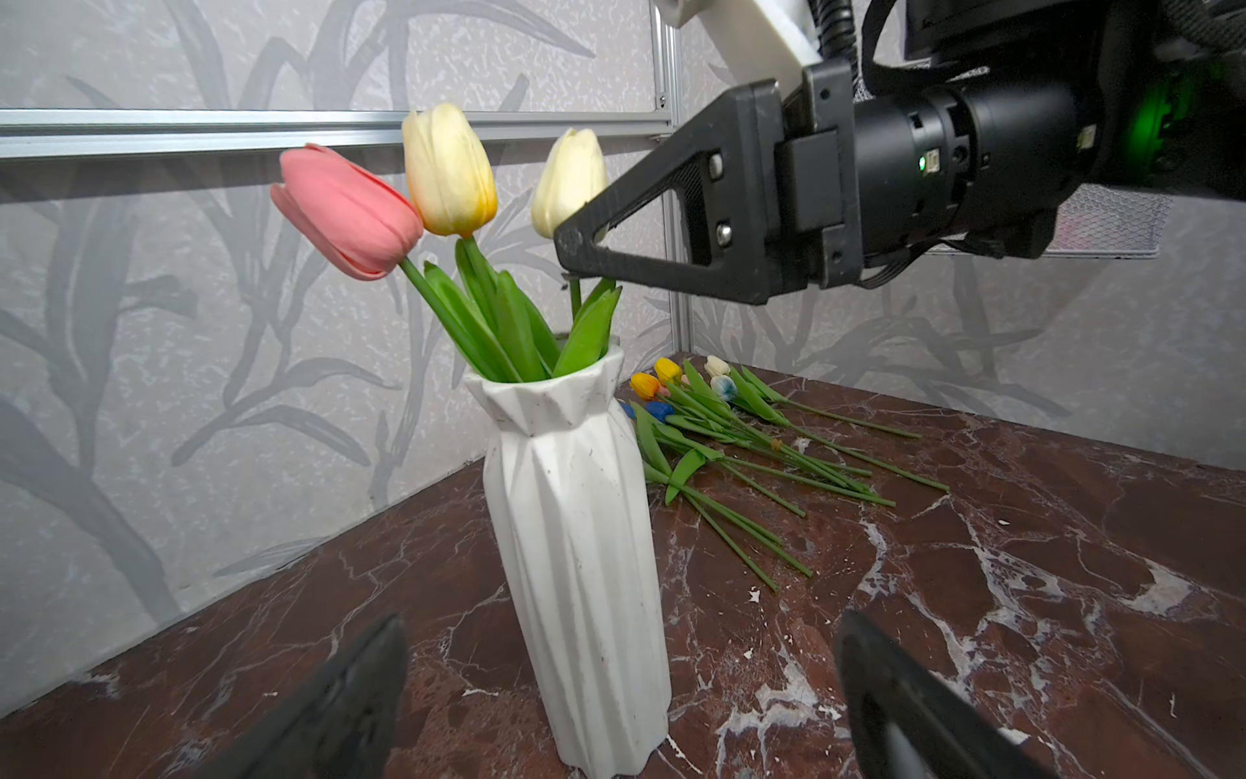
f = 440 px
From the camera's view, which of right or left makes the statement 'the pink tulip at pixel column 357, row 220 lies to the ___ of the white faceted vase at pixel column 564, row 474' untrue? right
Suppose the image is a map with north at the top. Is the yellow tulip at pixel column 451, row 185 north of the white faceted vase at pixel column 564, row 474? yes
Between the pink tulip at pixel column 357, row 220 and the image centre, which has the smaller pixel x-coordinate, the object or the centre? the object
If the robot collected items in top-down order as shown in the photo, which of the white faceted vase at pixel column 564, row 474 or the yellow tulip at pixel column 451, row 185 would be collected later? the white faceted vase
